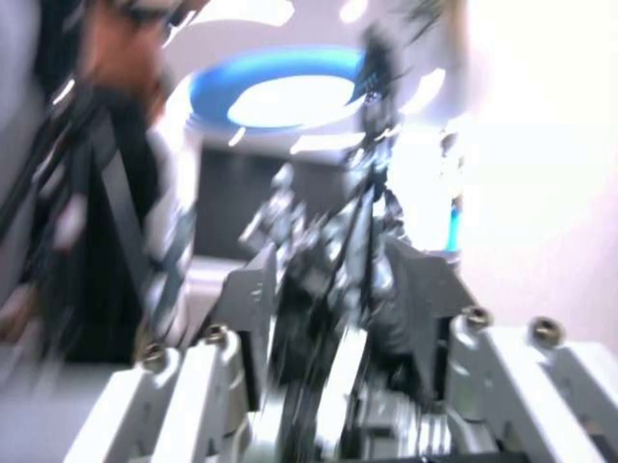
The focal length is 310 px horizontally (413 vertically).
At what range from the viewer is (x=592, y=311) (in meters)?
0.45

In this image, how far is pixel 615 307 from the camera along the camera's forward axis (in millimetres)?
423
